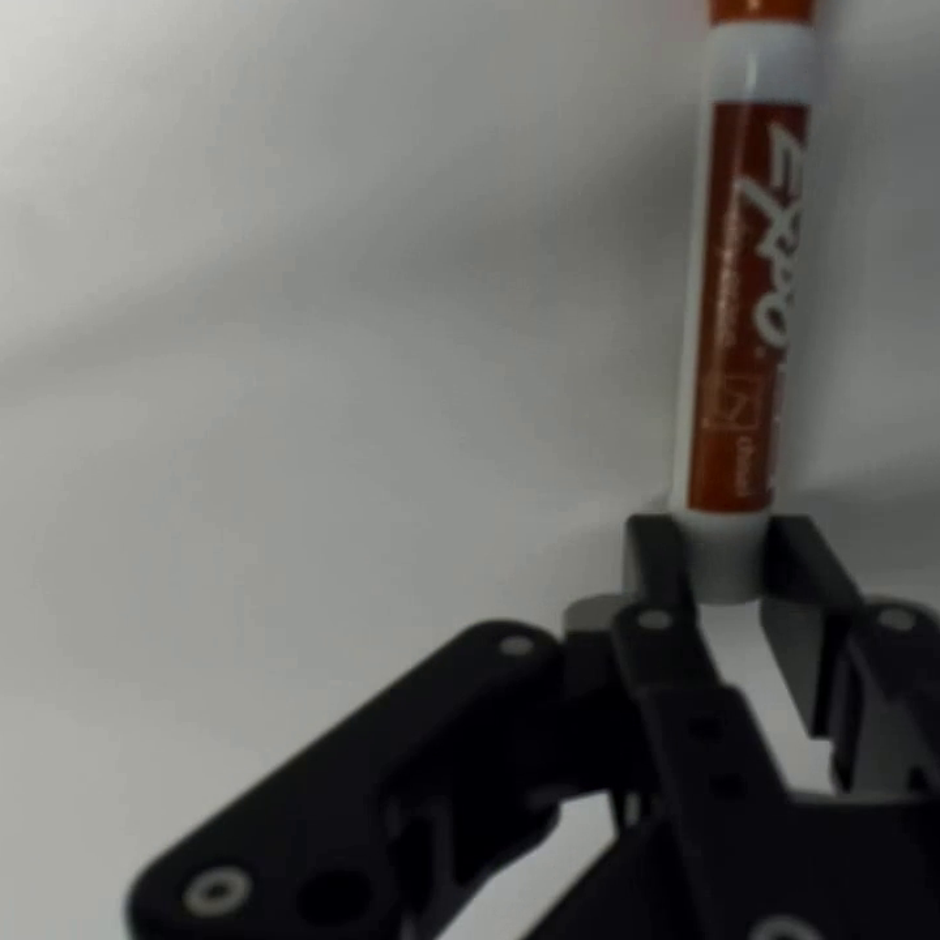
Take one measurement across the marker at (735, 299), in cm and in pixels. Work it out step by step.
Real size ≈ 1.7 cm
Opposite edges: (687, 295), (792, 304)
Apparent size = √((792 − 687)² + (304 − 295)²) = 105 px
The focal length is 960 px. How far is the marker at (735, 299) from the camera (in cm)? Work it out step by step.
Depth = focal length × real size ÷ apparent size = 960 × 1.7 ÷ 105 = 15.5 cm
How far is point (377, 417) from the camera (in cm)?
17.0
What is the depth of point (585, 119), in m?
0.155
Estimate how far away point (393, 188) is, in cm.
15.7
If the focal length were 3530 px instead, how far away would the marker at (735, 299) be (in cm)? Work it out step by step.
Depth = focal length × real size ÷ apparent size = 3530 × 1.7 ÷ 105 = 57.2 cm
